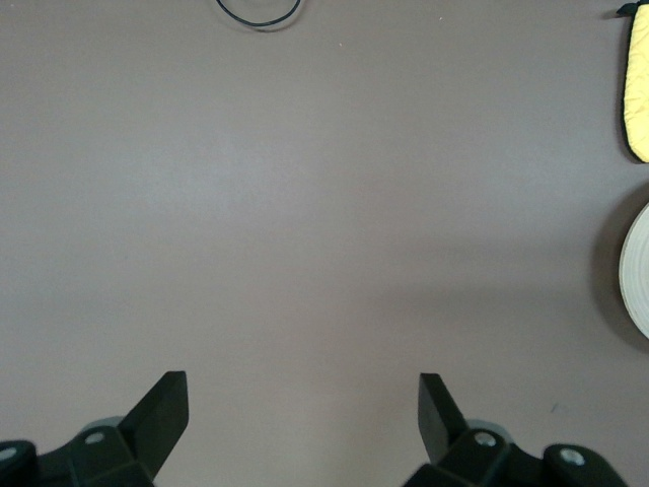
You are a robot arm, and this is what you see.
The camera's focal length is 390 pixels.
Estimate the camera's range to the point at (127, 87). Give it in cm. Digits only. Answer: 62.3
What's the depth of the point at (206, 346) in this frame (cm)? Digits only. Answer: 66.2
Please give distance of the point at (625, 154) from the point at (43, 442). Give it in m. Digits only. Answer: 1.088
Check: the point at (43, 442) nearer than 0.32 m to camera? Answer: no
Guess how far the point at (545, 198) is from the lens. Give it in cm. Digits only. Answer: 61.7
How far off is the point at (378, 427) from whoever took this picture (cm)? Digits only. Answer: 66.6
